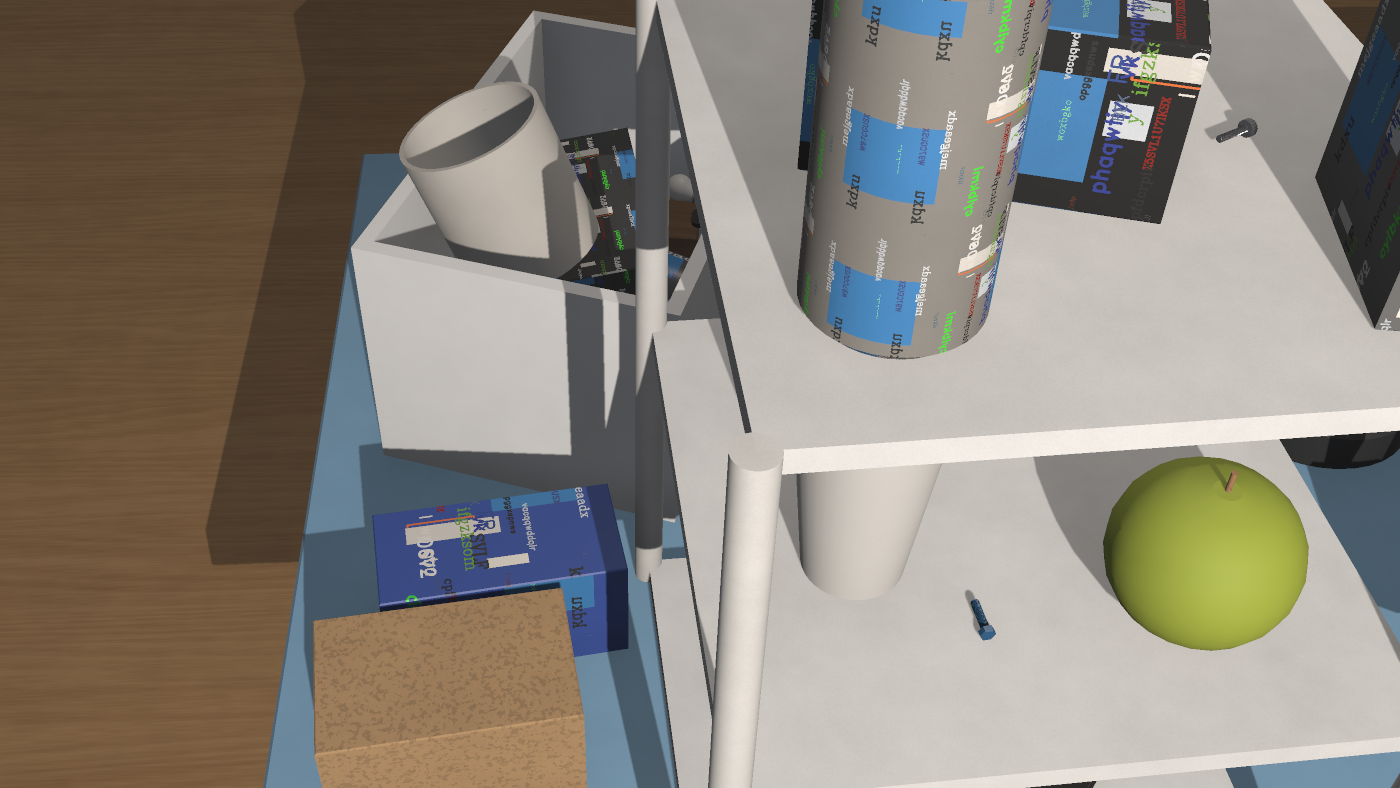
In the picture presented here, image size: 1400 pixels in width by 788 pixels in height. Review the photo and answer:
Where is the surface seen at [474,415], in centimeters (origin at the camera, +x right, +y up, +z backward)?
(-14.1, -1.3, -93.1)

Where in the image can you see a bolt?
[1242,130]

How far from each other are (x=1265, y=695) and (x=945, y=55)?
0.350 m

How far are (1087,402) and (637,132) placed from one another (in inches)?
11.96

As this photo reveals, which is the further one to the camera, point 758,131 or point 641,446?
point 641,446

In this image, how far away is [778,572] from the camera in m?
0.656

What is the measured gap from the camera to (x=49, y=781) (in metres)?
1.708

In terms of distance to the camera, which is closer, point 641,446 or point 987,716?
point 987,716

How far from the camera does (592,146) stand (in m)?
1.011

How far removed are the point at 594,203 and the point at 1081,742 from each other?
51.9 cm

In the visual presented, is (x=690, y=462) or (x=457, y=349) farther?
(x=457, y=349)

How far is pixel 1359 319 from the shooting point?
49.8cm

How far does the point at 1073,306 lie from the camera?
49.8 centimetres

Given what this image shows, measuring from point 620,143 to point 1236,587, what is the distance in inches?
22.05

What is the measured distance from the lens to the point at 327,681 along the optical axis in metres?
0.757

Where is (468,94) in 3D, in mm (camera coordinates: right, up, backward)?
(-144, 186, -926)

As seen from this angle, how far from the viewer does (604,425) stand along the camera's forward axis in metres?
0.905

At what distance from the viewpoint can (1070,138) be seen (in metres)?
0.519
